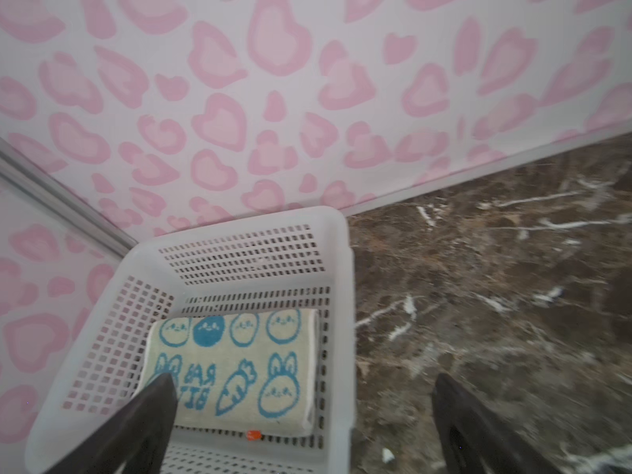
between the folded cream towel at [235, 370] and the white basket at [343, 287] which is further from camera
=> folded cream towel
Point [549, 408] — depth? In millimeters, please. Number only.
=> 239
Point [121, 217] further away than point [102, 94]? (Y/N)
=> Y.
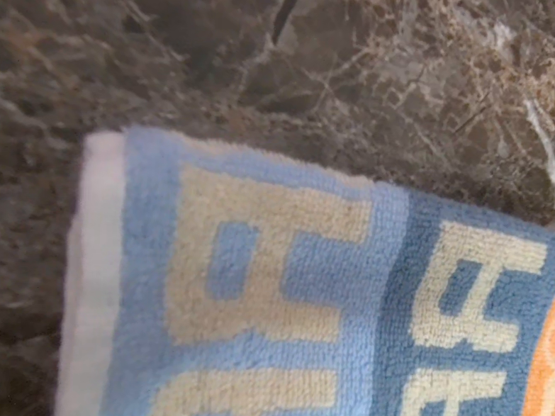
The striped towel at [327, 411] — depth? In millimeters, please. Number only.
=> 113
